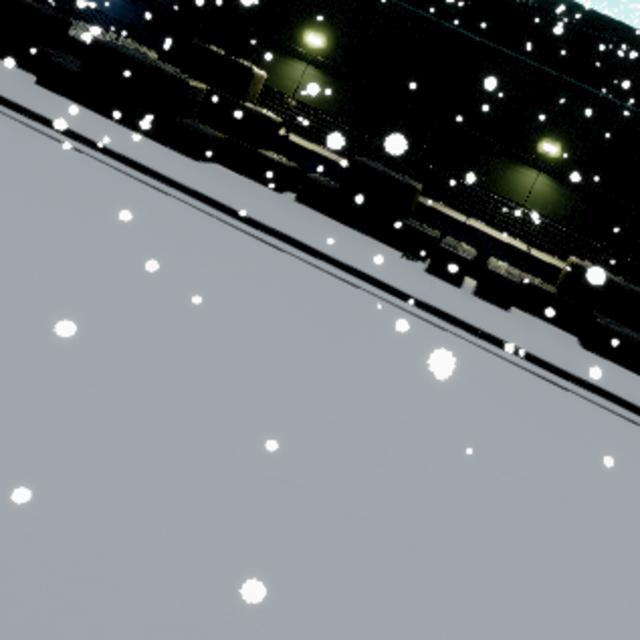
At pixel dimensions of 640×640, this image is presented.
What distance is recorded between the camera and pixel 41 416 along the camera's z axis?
6146mm

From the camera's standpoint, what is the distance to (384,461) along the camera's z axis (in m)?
7.53

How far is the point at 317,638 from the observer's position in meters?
5.02

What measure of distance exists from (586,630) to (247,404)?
13.0ft

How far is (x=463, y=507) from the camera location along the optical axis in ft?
23.7

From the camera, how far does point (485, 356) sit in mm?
12615

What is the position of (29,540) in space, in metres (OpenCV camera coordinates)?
(-1.78, 1.34, 4.98)

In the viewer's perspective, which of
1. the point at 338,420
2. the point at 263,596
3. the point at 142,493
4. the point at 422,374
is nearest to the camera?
the point at 263,596

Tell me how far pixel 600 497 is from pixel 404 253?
964cm

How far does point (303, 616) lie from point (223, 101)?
600 inches

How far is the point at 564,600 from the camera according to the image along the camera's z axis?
6385mm

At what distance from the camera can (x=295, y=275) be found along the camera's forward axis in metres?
12.6

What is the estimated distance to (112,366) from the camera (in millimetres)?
7275

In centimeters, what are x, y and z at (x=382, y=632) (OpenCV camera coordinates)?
(53, 224, 526)

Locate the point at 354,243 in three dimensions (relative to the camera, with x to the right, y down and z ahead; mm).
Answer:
(924, -1951, 16003)

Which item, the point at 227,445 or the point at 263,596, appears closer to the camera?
the point at 263,596

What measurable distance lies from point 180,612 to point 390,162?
14.9 meters

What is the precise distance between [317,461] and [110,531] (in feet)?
7.51

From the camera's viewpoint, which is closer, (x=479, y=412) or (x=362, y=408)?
(x=362, y=408)

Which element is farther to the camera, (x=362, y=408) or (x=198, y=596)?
(x=362, y=408)

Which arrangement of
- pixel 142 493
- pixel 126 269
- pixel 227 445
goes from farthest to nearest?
1. pixel 126 269
2. pixel 227 445
3. pixel 142 493

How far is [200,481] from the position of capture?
6128 mm

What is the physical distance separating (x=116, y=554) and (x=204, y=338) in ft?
12.5
